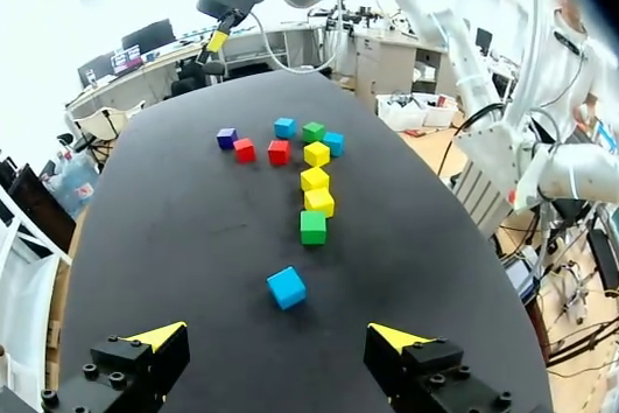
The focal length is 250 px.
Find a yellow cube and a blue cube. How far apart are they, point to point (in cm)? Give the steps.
Yellow cube: at (317, 200), depth ≈ 31.1 cm
Blue cube: at (286, 285), depth ≈ 25.0 cm
Gap in the image plane ≈ 10.7 cm
Depth gap = 31.1 − 25.0 = 6.1 cm
Straight-line distance = √(gap in the image plane² + depth gap²) = √(10.7² + 6.1²) = 12.3 cm
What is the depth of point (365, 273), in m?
0.277
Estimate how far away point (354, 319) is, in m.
0.247
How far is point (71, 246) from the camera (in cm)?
138.4
